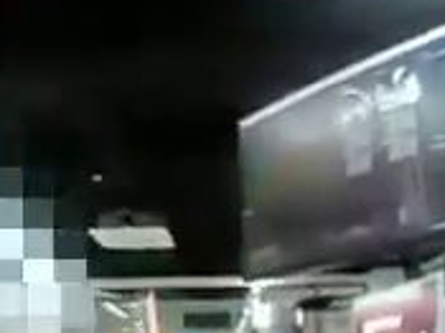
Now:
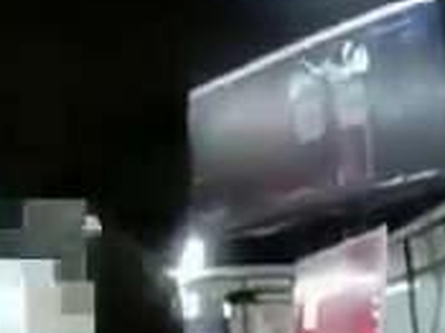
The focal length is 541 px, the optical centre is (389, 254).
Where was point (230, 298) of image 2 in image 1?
[302, 306]
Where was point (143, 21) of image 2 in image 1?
[200, 39]
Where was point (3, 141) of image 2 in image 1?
[66, 157]
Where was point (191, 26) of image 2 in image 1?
[249, 42]
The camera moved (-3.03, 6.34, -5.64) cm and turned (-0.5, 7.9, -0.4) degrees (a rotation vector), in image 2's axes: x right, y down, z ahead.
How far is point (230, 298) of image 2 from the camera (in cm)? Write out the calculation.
In image 1: (302, 306)
Lens distortion: too large to triangulate
Depth by eye ≈ 625.2 cm
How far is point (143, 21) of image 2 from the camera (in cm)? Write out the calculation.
In image 1: (200, 39)
Lens distortion: too large to triangulate
Depth by eye ≈ 231.8 cm
